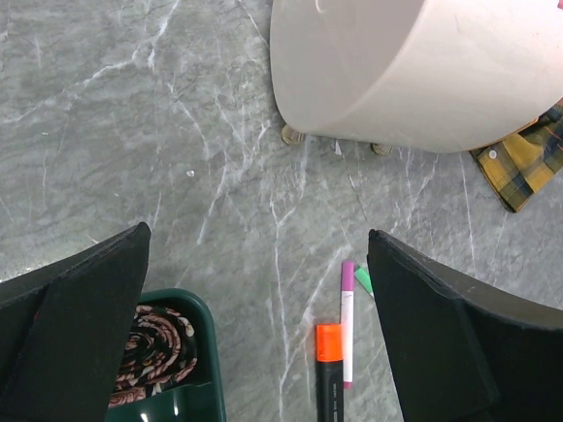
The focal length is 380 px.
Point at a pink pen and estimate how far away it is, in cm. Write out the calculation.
Location: (347, 266)
Endpoints: (346, 388), (347, 260)
Size in pixels = √((347 - 346)² + (388 - 260)²) = 128 px
Actual size ≈ 12.4 cm
Depth = focal length · actual size / size in pixels = 380 · 12.4 / 128 = 36.8 cm
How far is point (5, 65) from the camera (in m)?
0.311
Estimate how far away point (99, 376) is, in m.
0.107
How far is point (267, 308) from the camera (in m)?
0.359
